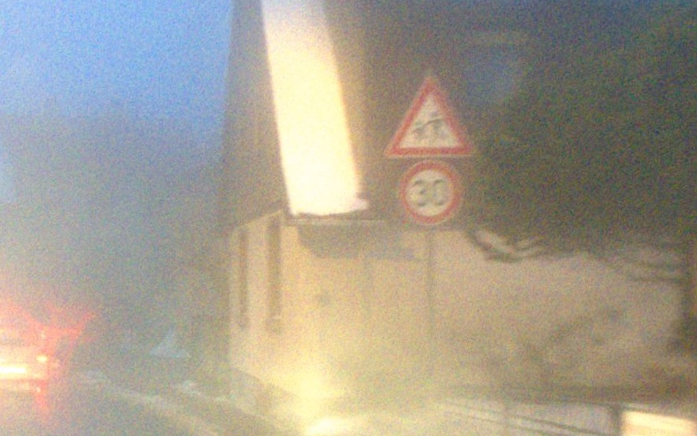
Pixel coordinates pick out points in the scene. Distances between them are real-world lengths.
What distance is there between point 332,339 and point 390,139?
12.5 feet

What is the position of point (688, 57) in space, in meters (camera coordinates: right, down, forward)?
(2.50, -1.12, 10.64)

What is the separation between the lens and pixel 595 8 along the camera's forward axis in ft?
56.6

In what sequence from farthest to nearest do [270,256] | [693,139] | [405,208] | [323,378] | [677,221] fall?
1. [270,256]
2. [323,378]
3. [405,208]
4. [677,221]
5. [693,139]

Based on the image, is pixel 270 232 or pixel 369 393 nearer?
pixel 369 393

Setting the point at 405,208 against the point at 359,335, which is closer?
the point at 405,208

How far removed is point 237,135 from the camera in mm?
22398

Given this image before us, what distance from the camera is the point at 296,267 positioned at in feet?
55.0

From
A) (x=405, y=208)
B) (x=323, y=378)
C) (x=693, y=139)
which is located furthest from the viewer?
(x=323, y=378)

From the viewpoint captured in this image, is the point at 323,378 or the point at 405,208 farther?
the point at 323,378

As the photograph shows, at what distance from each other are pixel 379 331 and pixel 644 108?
6571 mm

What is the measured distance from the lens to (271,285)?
1894cm

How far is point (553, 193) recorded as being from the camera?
1175 cm

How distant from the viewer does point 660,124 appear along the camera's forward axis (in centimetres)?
1044

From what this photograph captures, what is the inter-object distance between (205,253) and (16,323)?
164 inches

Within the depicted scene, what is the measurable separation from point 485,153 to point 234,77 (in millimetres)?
9285

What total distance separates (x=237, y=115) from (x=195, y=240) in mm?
4003

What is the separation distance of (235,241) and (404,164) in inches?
398

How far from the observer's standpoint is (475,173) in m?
13.4

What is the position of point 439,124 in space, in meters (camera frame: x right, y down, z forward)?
(0.86, -0.85, 13.43)

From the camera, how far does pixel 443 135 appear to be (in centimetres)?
1341

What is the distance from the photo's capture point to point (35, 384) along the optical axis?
1019 inches

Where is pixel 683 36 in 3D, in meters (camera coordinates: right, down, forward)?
(2.59, -1.33, 11.21)
